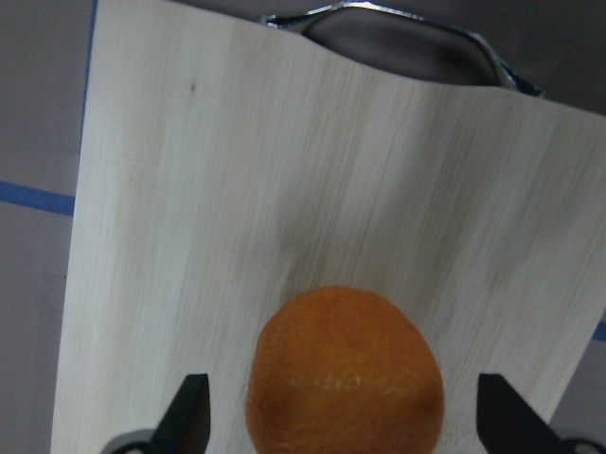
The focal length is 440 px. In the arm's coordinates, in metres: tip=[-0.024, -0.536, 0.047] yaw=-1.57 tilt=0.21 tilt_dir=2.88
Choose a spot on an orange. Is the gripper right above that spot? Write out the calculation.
Orange: pixel (346, 382)
Spot straight below the gripper: (339, 385)
Gap right in the picture ~ 0.002 m
Gap up in the picture ~ 0.018 m
Picture right, in the arm's axes = (cos(yaw), sin(yaw)) = (cos(-1.57), sin(-1.57)) = (0.001, -1.000)
Picture up, in the arm's axes = (-sin(yaw), cos(yaw)) = (1.000, 0.001)
Move = gap right * picture right + gap up * picture up = 0.002 * (0.001, -1.000) + 0.018 * (1.000, 0.001) = (0.018, -0.002) m
Goal = tip + move = (-0.024, -0.536) + (0.018, -0.002) = (-0.006, -0.538) m
Distance to move = sqrt(0.018**2 + (-0.002)**2) = 0.018 m
Lined up (within 0.02 m)? 0.018 < 0.02, so yes
